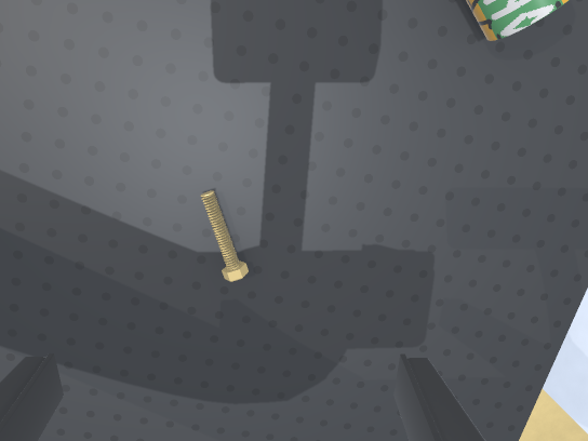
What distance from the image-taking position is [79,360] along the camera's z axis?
19.0 cm

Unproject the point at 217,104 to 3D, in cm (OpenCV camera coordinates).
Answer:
(-3.0, -4.6, 16.6)

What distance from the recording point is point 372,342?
204 millimetres

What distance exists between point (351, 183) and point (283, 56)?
58 millimetres

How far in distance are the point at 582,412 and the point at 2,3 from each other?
0.726 m

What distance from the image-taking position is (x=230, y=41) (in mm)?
160

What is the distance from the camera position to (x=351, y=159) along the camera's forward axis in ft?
0.583

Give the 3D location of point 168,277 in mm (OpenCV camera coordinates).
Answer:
(-55, 24, 184)

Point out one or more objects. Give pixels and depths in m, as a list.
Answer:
- bolt [224,239]: 0.174 m

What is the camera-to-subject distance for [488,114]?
17.9 cm

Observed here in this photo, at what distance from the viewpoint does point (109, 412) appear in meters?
0.200

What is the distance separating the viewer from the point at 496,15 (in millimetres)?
146

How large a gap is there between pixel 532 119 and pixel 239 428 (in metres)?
0.194

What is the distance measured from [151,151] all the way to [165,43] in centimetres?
4.1

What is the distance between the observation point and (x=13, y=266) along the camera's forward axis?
175 mm
